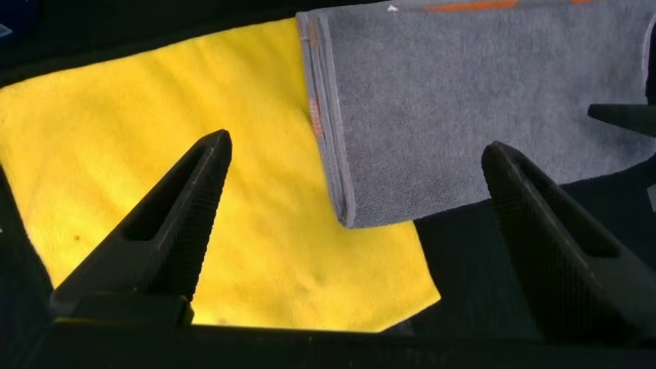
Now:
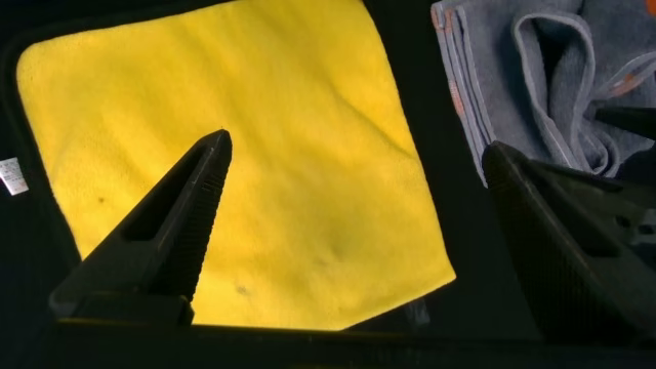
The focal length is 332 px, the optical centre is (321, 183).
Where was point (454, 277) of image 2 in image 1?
[439, 298]
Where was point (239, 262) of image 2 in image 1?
[219, 294]
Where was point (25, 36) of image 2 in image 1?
out of view
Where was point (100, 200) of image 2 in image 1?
[76, 238]
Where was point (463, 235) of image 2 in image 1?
[446, 254]
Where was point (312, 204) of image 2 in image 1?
[291, 231]
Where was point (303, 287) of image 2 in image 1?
[286, 316]
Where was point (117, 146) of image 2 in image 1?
[92, 183]
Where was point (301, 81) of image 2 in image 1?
[275, 110]
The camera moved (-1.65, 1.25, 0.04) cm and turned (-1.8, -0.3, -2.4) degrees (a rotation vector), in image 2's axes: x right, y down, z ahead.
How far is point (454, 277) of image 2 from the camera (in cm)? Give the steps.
Match in image 1: (439, 298)
Lens distortion: small
With the camera's turn undone = (439, 298) rotated by (1.8, 0.3, 2.4) degrees = (435, 291)
Shift in x = 435 − 454 = -19 px
Pixels from centre = 435 − 321 = 114 px
Depth = (focal length × move right − pixels from centre × move ahead) / shift = (332 × (-1.65) − 114 × 0.04) / (-19) = (-547.8 − 4.56) / (-19) = -552.36 / (-19) = 29.1 cm
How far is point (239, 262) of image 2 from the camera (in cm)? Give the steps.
Match in image 1: (219, 294)
Lens distortion: small
With the camera's turn undone = (219, 294) rotated by (1.8, 0.3, 2.4) degrees = (218, 278)
Shift in x = 218 − 239 = -21 px
Pixels from centre = 218 − 321 = -103 px
Depth = (focal length × move right − pixels from centre × move ahead) / shift = (332 × (-1.65) − (-103) × 0.04) / (-21) = (-547.8 − (-4.12)) / (-21) = -543.68 / (-21) = 25.9 cm
